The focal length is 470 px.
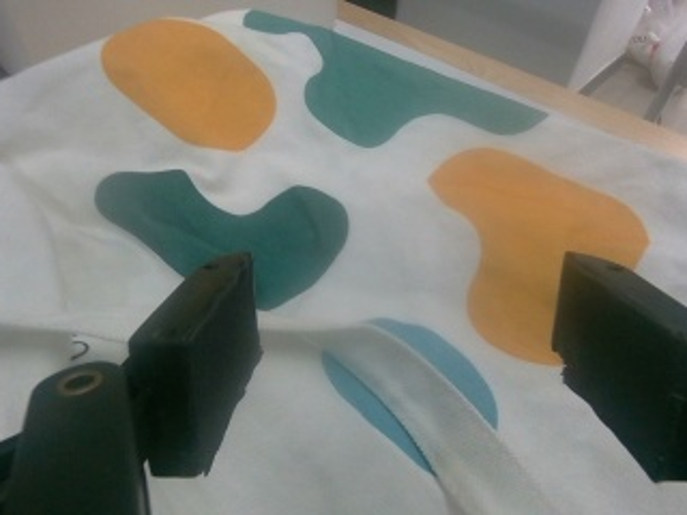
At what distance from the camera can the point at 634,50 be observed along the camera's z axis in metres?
2.02

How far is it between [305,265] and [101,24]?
0.786 ft

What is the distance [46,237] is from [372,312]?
135 millimetres

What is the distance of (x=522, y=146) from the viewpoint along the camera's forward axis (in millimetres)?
256

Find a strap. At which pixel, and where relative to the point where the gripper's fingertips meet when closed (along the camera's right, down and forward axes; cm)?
(426,404), offset (1.5, 4.3, 5.0)

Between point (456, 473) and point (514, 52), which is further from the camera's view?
point (514, 52)

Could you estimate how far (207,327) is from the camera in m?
0.07

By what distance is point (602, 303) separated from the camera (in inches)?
3.28

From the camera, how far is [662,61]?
191.4 centimetres

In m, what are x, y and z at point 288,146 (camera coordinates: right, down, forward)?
(-0.030, -0.062, 0.263)

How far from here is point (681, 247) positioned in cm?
22.8

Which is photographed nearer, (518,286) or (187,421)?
(187,421)

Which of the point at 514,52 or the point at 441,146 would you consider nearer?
the point at 441,146

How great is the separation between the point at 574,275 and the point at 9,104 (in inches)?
10.99

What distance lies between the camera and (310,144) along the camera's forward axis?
0.26 metres

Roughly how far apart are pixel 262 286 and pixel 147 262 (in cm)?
5.3

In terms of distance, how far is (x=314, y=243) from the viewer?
9.03 inches

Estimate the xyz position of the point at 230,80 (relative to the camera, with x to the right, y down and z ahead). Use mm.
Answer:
(-65, -102, 270)
